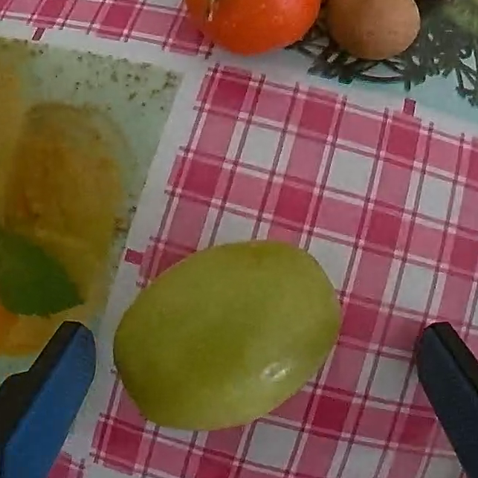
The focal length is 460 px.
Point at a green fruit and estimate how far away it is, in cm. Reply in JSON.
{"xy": [236, 325], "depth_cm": 8.7}
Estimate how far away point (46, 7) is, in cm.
14.0
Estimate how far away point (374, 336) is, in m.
0.119
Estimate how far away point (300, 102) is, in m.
0.132
